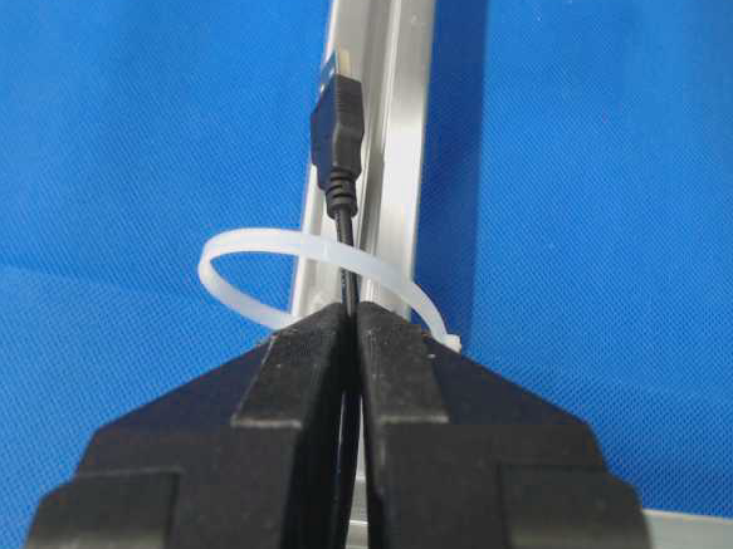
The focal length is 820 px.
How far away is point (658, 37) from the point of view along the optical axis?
11.34 inches

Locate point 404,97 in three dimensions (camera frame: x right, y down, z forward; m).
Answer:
(0.011, -0.050, 0.231)

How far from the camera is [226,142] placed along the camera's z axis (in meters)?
0.250

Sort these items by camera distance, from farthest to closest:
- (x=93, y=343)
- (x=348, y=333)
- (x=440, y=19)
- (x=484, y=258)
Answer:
(x=440, y=19), (x=484, y=258), (x=93, y=343), (x=348, y=333)

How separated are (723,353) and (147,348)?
167 mm

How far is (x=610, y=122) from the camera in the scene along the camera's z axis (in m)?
0.272

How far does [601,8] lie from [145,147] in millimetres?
165

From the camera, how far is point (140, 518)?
0.224ft

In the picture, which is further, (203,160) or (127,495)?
(203,160)

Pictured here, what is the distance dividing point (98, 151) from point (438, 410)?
0.183 m

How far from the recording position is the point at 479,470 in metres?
0.080

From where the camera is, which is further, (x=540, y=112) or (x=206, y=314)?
(x=540, y=112)

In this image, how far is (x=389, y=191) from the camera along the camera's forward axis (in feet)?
0.716

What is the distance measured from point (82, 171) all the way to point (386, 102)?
9.1 centimetres

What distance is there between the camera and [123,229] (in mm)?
235

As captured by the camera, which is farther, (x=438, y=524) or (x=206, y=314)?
(x=206, y=314)

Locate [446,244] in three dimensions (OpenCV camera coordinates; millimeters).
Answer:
(24, -9, 246)

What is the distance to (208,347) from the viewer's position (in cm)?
22.3

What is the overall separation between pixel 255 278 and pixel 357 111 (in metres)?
0.088

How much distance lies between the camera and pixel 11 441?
0.206 m

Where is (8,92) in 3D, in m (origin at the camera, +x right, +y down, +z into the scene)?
(-0.109, -0.055, 0.248)

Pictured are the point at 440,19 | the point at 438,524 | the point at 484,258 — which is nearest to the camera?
the point at 438,524

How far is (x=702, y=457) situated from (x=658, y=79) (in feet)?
0.422
